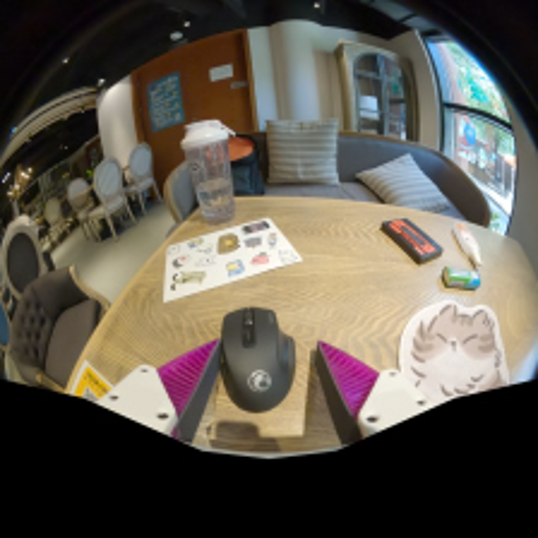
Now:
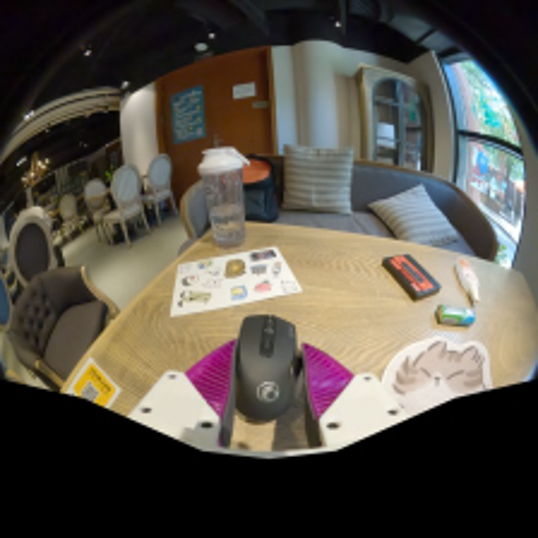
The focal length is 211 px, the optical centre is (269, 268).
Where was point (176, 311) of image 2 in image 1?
[169, 295]
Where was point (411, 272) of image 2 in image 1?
[412, 236]
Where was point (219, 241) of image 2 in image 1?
[208, 217]
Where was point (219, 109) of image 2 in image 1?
[197, 93]
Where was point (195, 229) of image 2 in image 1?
[181, 212]
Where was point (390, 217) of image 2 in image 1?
[379, 186]
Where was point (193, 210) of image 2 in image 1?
[177, 193]
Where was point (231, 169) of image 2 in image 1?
[216, 140]
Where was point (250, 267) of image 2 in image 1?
[244, 241]
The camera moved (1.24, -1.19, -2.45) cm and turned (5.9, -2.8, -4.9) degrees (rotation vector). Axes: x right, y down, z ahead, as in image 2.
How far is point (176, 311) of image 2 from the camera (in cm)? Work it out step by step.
Match in image 1: (169, 295)
Lens distortion: too large to triangulate
Depth ≈ 31.8 cm
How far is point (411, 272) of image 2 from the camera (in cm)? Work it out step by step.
Match in image 1: (412, 236)
Lens distortion: too large to triangulate
Depth ≈ 33.9 cm
